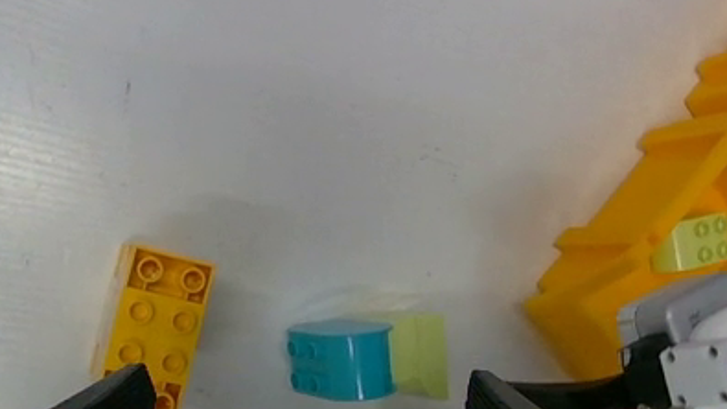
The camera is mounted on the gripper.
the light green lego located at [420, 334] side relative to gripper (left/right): right
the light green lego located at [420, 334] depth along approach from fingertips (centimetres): 14.2
